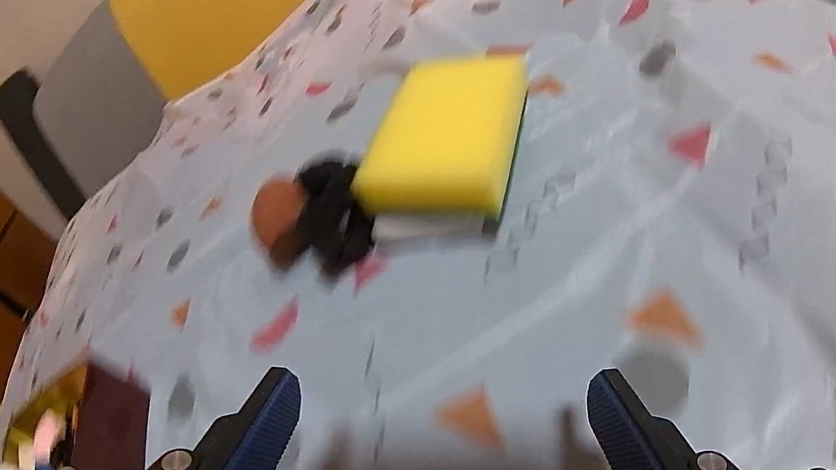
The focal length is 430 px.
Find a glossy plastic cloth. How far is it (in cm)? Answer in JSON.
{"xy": [756, 211], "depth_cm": 15.3}
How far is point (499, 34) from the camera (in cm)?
33.1
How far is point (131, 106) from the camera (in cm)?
75.3
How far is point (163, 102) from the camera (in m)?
0.771
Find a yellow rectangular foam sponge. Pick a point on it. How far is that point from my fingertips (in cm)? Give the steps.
Where the fingertips would meet: at (446, 374), depth ~ 12.9 cm
Yellow rectangular foam sponge: at (444, 145), depth ~ 19.6 cm
Ahead = object depth - fingertip depth = 19.6 - 12.9 = 6.7 cm
Right of the fingertips ~ 0.0 cm
Down from the fingertips ~ -8.7 cm
Total distance = sqrt(ahead**2 + right**2 + down**2) = sqrt(6.7**2 + 0.0**2 + (-8.7)**2) = 11.0 cm
